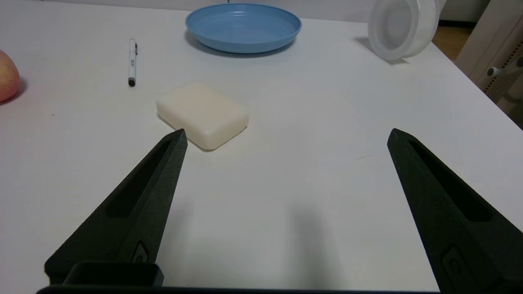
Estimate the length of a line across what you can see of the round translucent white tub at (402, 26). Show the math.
Physical size ≈ 10.4 cm
Edges: (368, 30), (435, 30)
Size in pixels = 435 − 368 = 67 px
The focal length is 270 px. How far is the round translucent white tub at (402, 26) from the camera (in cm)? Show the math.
Distance from the camera = focal length × physical size ÷ size in pixels = 270 × 10.4 ÷ 67 = 41.9 cm
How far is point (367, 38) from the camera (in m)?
0.505
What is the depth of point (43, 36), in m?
0.439
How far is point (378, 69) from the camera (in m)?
0.416
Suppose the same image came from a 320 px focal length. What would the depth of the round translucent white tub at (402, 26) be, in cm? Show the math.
Distance from the camera = focal length × physical size ÷ size in pixels = 320 × 10.4 ÷ 67 = 49.7 cm
